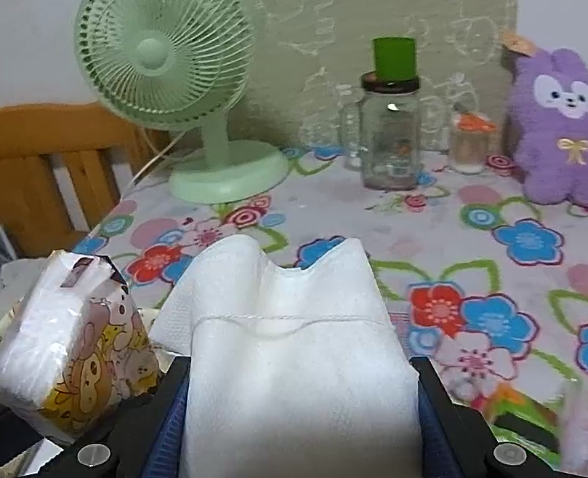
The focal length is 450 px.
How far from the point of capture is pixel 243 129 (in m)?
0.713

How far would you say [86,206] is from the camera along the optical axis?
843 mm

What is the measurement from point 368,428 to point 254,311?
0.047 m

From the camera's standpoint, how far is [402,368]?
0.103 metres

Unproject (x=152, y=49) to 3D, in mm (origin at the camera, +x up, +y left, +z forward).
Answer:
(197, 146, 418)

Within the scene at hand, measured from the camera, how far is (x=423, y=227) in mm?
480

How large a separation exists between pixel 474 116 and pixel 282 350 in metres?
0.527

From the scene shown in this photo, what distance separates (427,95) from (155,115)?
15.08 inches

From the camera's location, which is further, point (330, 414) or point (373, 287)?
point (373, 287)

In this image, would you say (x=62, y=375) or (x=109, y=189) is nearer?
(x=62, y=375)

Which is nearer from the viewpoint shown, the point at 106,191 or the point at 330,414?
the point at 330,414

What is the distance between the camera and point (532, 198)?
19.76 inches

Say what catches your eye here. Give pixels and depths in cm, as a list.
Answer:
- table (560, 265): 40.0 cm
- purple plush (563, 131): 46.9 cm

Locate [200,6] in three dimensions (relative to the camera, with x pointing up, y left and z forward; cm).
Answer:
(23.5, 9.4, 40.4)

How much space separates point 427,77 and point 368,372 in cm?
59.1

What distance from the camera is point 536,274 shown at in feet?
1.291

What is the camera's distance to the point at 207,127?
58.2 cm

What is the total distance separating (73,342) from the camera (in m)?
0.102
